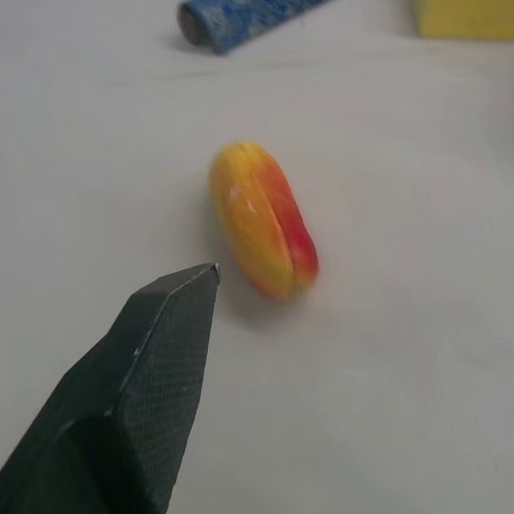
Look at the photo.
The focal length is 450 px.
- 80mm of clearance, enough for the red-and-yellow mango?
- yes
